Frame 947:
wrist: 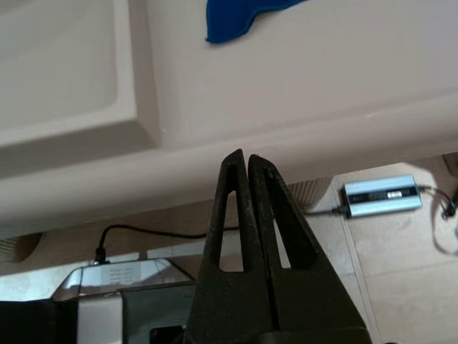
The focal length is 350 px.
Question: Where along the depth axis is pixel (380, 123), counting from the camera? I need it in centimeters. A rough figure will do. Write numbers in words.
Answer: thirty-two centimetres

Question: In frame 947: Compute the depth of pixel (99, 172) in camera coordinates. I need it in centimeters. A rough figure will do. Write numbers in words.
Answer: thirty-four centimetres

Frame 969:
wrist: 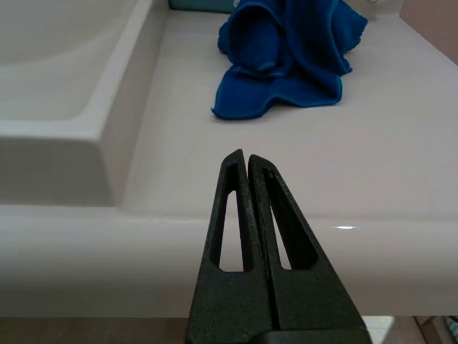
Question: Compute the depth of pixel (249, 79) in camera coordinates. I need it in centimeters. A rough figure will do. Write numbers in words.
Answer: thirty-four centimetres

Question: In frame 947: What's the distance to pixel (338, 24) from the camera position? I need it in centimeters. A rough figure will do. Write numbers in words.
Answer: thirty-six centimetres

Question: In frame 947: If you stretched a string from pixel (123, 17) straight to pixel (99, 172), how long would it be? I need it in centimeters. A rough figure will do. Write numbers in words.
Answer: fifteen centimetres

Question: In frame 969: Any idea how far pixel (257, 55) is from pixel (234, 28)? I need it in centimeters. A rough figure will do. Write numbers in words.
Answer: four centimetres

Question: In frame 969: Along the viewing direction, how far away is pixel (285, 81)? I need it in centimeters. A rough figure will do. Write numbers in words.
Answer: thirty-four centimetres

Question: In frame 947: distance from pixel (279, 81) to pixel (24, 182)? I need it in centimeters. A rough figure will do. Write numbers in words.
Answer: twenty-eight centimetres

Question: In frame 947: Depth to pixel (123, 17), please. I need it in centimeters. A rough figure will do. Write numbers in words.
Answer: thirty-three centimetres

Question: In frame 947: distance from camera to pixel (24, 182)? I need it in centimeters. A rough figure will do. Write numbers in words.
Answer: thirty-five centimetres

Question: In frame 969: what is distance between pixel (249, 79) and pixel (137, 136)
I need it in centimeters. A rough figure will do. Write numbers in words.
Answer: thirteen centimetres

